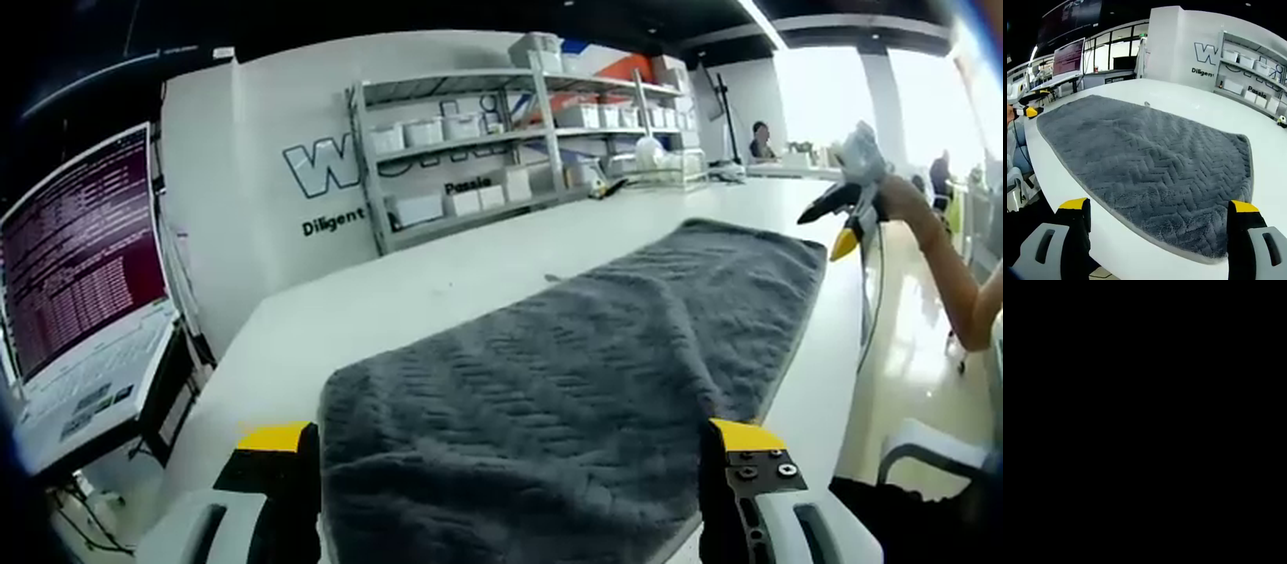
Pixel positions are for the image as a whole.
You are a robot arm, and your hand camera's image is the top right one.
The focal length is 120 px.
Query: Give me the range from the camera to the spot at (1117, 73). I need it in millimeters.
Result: 2269 millimeters.
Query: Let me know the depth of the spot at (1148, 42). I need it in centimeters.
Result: 218.6 centimeters, roughly.
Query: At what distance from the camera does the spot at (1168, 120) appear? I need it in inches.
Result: The camera is 13.6 inches from the spot at (1168, 120).
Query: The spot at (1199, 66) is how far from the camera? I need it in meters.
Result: I'd say 2.141 meters.
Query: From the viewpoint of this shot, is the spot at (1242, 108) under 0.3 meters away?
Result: no
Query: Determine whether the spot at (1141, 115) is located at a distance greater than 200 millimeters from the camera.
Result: yes
